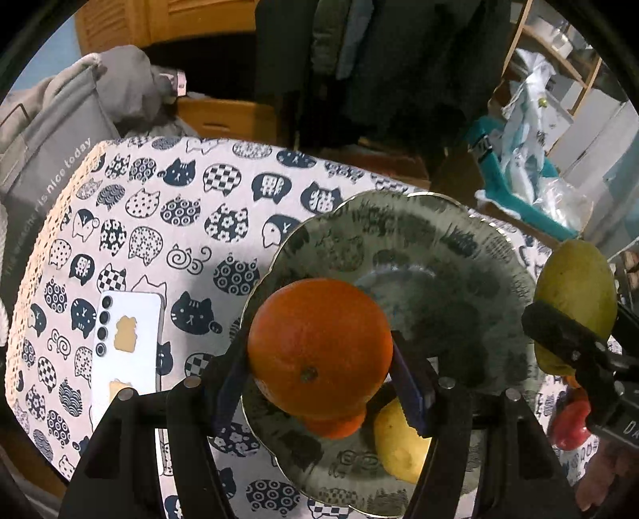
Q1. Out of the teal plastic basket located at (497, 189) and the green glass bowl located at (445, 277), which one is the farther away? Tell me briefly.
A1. The teal plastic basket is further away.

